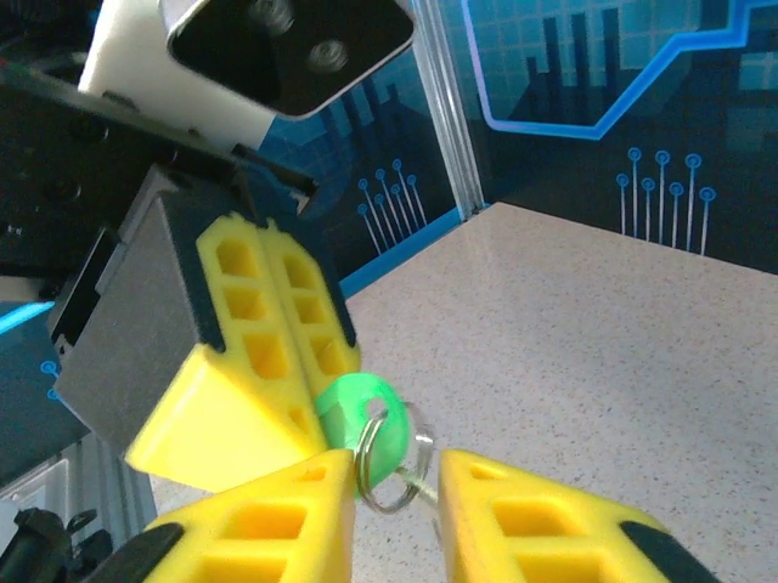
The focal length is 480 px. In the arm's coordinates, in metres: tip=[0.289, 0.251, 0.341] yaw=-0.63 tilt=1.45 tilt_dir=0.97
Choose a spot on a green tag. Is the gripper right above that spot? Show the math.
Green tag: pixel (342, 406)
Where the gripper would land: (397, 472)
Gap right in the image ≈ -0.008 m
Gap up in the image ≈ 0.010 m
Image right, in the arm's axes = (cos(yaw), sin(yaw)) = (cos(-0.63), sin(-0.63)) = (0.808, -0.589)
Image up, in the arm's axes = (-sin(yaw), cos(yaw)) = (0.589, 0.808)
Move = gap right × image right + gap up × image up = -0.008 × (0.808, -0.589) + 0.010 × (0.589, 0.808) = (-0.001, 0.013) m
New position = tip + move = (0.289, 0.251) + (-0.001, 0.013) = (0.288, 0.264) m
Distance to move = √((-0.001)² + 0.013²) = 0.013 m
Lined up (within 0.02 m)? 0.013 < 0.02, so yes
